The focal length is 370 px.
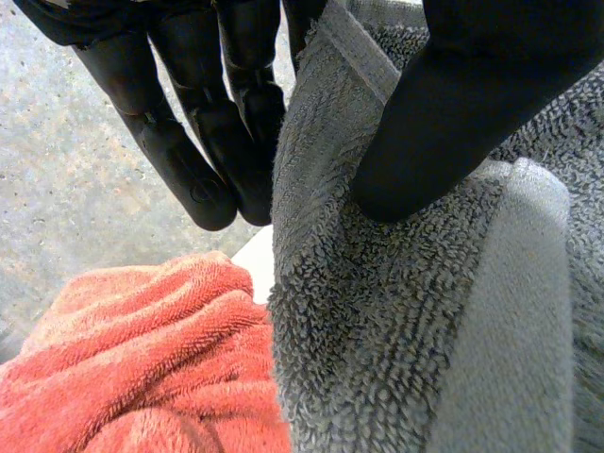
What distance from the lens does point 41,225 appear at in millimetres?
436

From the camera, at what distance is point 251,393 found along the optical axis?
0.586 ft

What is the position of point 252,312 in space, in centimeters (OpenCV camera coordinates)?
(-3.0, 5.0, 22.1)

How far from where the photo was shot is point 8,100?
0.396 m

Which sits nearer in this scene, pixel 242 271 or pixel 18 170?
pixel 242 271

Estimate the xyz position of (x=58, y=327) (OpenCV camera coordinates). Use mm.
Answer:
(-165, 66, 248)

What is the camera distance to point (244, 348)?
0.674ft

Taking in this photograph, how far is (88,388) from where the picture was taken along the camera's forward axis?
0.166 meters

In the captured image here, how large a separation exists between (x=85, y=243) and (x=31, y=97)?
0.174 meters

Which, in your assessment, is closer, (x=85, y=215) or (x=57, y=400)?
(x=57, y=400)

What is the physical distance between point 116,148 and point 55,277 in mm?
178

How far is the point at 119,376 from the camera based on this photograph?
17.0 centimetres

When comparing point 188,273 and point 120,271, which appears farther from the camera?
point 120,271

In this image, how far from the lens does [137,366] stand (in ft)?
0.572

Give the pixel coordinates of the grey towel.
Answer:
(396, 330)

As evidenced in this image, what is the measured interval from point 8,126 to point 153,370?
0.381m

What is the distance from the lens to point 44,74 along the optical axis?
40.4cm

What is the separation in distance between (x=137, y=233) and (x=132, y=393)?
1.118 ft
